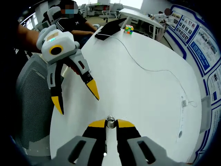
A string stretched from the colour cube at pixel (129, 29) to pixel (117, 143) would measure 613mm.
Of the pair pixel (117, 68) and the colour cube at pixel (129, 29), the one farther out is the colour cube at pixel (129, 29).
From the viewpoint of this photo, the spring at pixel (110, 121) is 109mm away.
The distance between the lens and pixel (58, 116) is 183mm.
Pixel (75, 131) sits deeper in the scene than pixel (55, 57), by 63mm.
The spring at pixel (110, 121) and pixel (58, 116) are 200mm apart.
